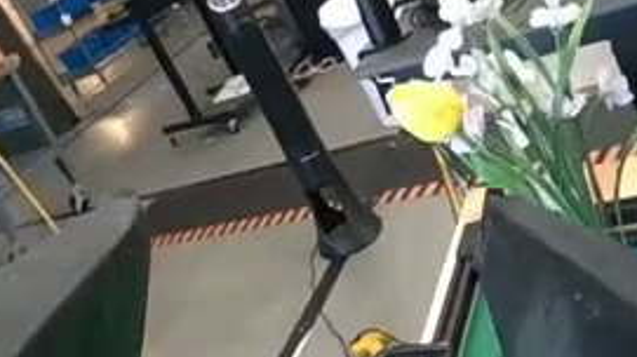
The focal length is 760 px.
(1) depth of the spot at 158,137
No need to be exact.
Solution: 491 cm
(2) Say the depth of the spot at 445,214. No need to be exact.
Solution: 264 cm
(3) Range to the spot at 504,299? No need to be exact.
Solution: 10 cm
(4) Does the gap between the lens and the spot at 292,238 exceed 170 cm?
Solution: yes
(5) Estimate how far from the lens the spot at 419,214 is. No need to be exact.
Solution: 271 cm
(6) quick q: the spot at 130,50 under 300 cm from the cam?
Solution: no
